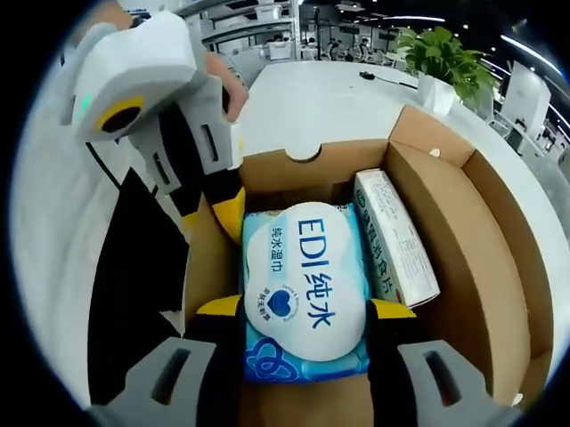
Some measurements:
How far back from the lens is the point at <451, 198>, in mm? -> Its depth is about 113mm.
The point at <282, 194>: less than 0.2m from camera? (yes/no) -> Yes
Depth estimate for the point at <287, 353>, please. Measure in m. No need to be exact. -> Maybe 0.09m.
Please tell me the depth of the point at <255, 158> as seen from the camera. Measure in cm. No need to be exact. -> The depth is 14cm.
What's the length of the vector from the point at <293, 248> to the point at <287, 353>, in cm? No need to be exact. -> Roughly 7cm in a straight line.
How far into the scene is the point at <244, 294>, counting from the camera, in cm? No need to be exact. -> Estimated at 11cm.
